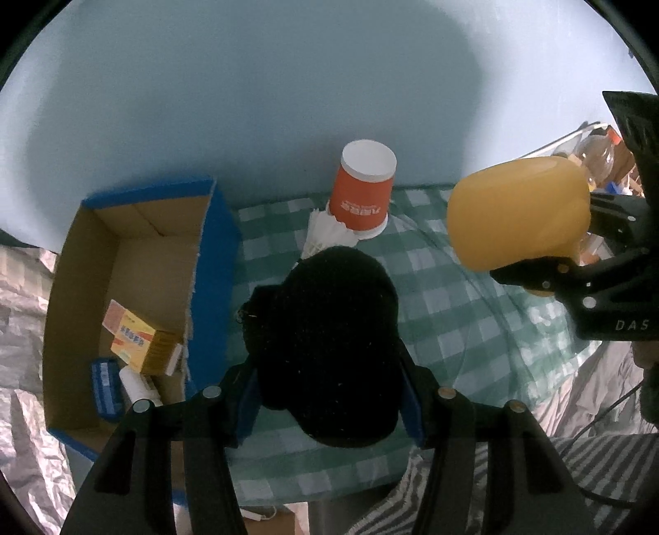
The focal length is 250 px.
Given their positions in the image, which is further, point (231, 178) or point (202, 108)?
point (231, 178)

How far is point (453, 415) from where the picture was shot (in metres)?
0.062

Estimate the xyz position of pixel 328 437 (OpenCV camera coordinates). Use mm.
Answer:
(0, 66, 89)

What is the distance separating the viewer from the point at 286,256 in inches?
12.60

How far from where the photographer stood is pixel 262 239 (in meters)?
0.328

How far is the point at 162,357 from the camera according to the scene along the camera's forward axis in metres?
0.229

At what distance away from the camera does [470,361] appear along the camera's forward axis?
0.902 feet

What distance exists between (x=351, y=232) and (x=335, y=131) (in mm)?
125

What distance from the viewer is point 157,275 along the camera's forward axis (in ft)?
0.944

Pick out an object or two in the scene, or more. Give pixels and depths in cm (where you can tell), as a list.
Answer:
- white shuttlecock [328,239]: 29.6 cm
- fuzzy black ball [330,342]: 9.4 cm
- upturned orange cup [365,189]
- open blue box [214,264]

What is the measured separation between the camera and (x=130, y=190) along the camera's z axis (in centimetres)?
21.6

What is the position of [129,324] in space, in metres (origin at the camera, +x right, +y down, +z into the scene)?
(-0.211, 0.051, 0.206)

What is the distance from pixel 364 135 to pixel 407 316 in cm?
22.7

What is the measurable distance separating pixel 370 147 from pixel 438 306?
0.210 metres

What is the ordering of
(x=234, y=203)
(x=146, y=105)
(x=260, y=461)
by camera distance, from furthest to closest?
(x=234, y=203), (x=260, y=461), (x=146, y=105)

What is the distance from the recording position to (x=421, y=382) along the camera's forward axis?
0.084 meters

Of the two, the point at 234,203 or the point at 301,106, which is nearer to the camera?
the point at 301,106

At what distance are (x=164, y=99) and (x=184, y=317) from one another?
24.9 centimetres
